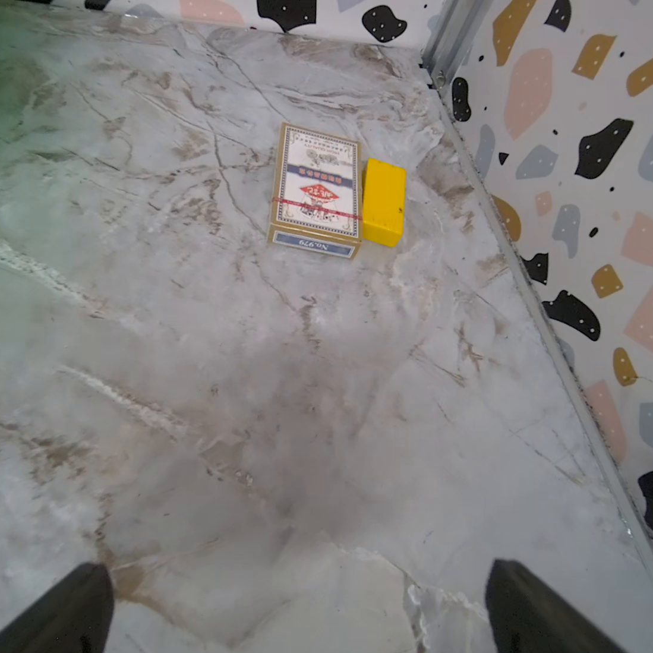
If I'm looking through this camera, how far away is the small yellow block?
27.6 cm

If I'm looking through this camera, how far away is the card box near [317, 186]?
26.2 cm

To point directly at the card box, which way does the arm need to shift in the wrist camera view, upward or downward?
up

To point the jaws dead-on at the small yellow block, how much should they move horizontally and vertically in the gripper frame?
right: 5.3 cm; up: 5.3 cm

